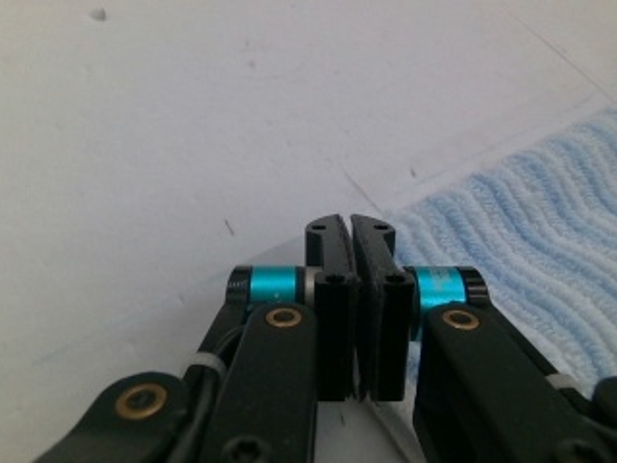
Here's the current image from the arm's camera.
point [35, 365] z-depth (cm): 8.9
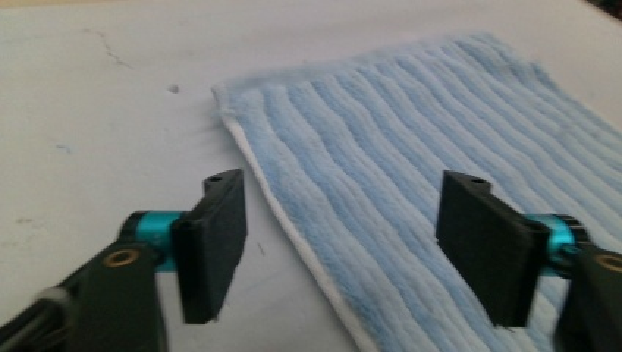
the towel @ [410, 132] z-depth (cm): 19.0
